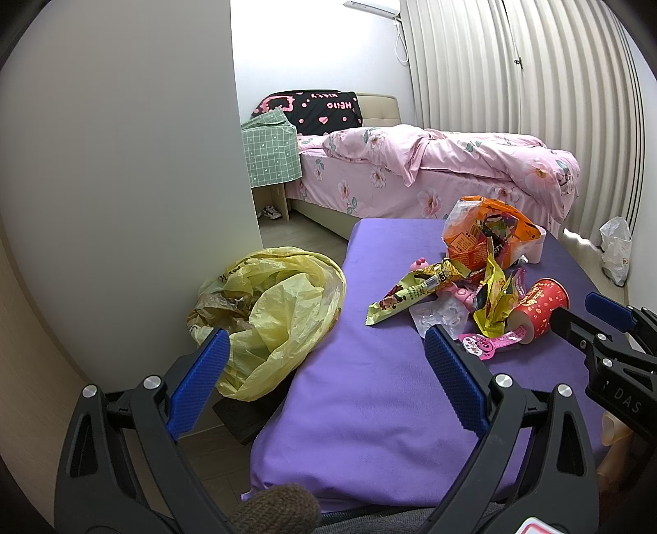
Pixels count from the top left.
1. Which lies at the greater depth: the white wall seen at (123, 164) or pixel (406, 232)?
Pixel (406, 232)
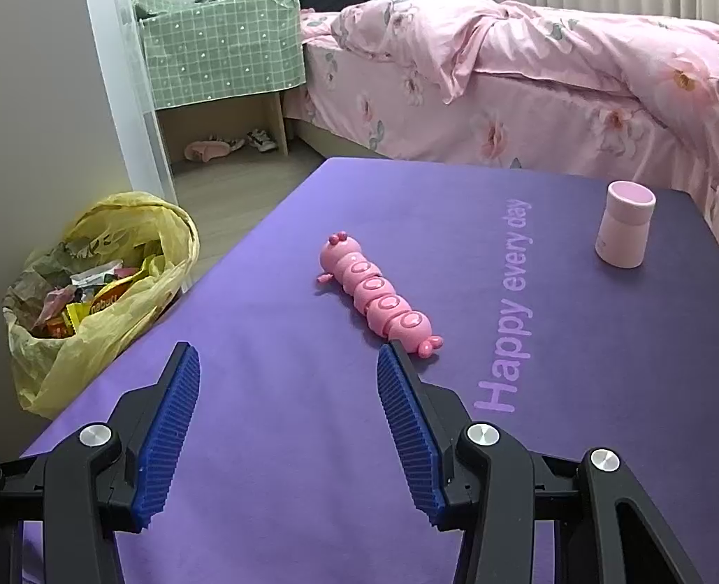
2. Which lies at the greater depth: the purple table seen at (287, 530) or the small pink cup seen at (624, 226)?
The small pink cup
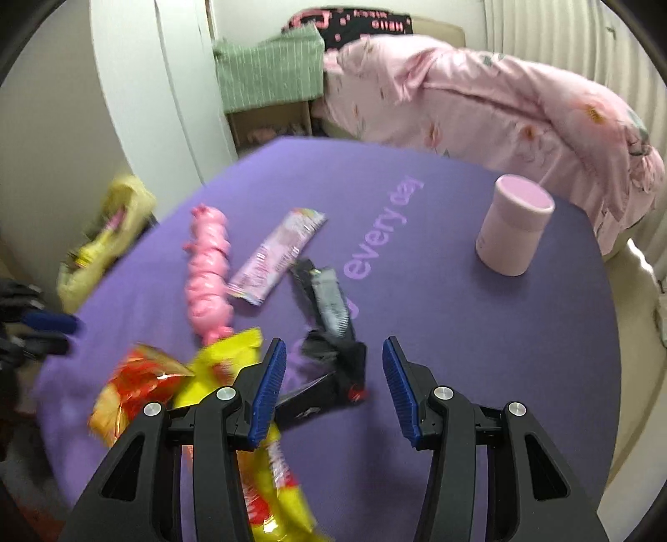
3. Which lies at the greater depth: the pink wrapper seen at (275, 254) or the pink cylinder seen at (512, 225)?
The pink wrapper
